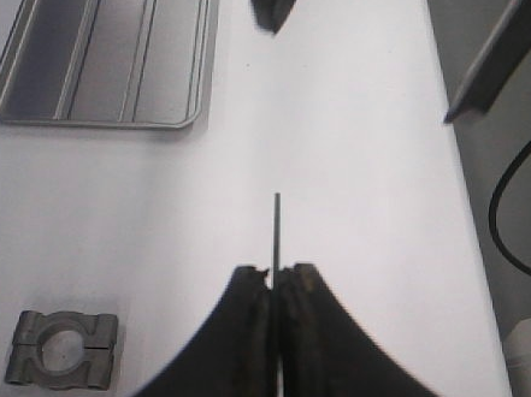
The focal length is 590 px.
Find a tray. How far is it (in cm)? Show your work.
Position in the image: (111, 43)
Edge pixels: (16, 15), (215, 28)
Apparent size = sqrt((215 - 16)**2 + (28 - 15)**2) = 199 px
True size ~ 15.2 cm
Distance from the camera = focal length * true size / apparent size = 590 * 15.2 / 199 = 45.1 cm
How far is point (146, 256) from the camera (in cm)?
35.9
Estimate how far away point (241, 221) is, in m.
0.376
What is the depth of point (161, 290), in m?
0.348
